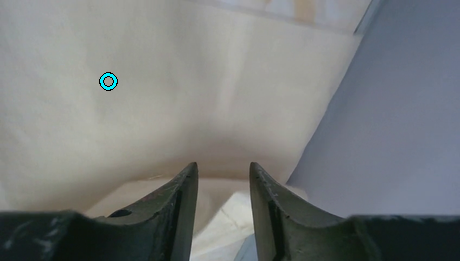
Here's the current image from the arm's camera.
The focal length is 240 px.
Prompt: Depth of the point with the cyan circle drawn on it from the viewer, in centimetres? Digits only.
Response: 15.5

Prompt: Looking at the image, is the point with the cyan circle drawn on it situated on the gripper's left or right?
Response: left

